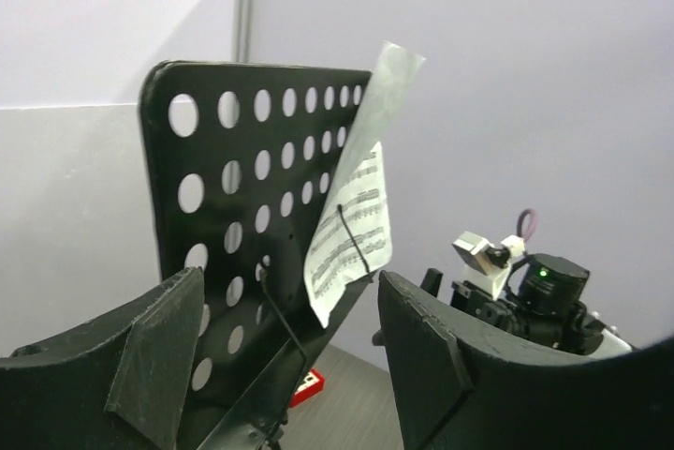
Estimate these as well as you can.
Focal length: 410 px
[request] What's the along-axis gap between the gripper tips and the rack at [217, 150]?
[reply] 4 inches
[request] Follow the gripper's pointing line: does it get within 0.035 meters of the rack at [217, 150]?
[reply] no
